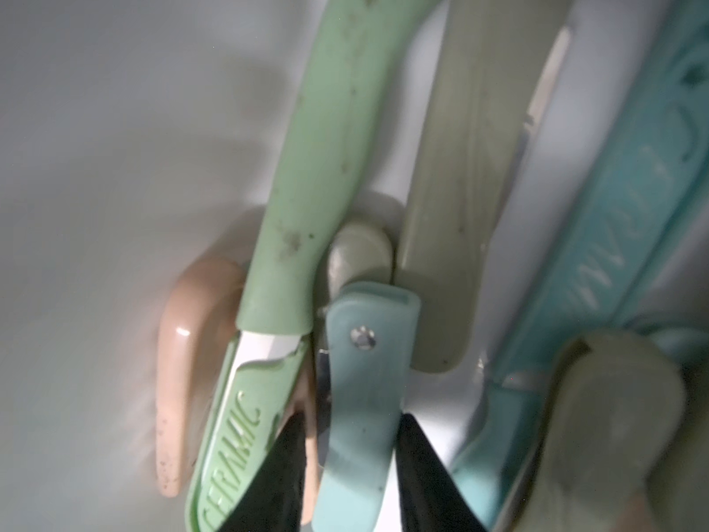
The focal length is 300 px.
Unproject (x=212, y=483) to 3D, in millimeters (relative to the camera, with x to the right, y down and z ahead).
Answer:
(-37, 53, 79)

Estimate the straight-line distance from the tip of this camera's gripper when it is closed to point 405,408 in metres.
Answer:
0.02

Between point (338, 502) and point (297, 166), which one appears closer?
point (297, 166)

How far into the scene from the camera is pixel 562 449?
6.8cm

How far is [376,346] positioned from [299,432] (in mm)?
37

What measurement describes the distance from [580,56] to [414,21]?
3.4 centimetres

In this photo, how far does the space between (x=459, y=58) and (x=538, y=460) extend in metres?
0.09

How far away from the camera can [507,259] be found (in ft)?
0.25

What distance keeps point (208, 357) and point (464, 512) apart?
0.07 meters

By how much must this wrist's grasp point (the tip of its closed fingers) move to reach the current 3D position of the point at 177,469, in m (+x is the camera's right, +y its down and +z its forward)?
(-0.061, 0.014, 0.006)

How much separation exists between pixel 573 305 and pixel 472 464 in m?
0.05

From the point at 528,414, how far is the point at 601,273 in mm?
38

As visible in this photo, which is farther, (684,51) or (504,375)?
(504,375)

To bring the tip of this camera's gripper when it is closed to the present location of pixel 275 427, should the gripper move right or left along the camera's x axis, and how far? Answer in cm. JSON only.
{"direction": "left", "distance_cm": 2.1}

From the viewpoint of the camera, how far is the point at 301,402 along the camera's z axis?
0.262 feet

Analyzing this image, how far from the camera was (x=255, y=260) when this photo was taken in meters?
0.07

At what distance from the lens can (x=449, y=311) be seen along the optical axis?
7.2 cm

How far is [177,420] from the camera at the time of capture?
3.42 inches

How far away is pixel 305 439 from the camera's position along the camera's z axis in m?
0.08

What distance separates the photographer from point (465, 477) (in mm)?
90

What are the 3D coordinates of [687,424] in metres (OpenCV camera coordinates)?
(0.069, 0.030, 0.061)

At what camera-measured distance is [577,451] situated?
0.07m

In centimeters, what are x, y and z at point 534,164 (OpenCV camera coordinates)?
(4.1, -2.1, 6.7)

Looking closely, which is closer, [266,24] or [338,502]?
[266,24]
